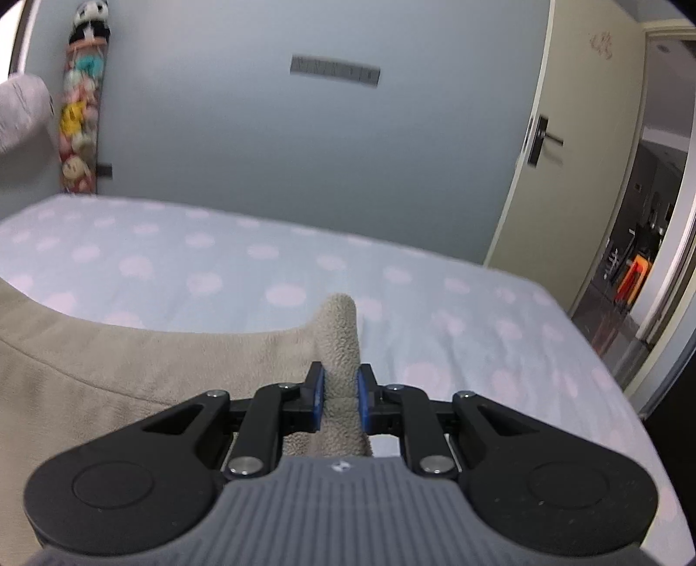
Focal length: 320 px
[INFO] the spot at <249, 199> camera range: 151 centimeters.
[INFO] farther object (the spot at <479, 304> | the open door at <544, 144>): The open door at <544, 144>.
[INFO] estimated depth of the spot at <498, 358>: 53 centimeters.
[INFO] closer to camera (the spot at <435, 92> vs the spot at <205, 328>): The spot at <205, 328>.
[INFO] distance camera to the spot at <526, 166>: 121 centimeters.
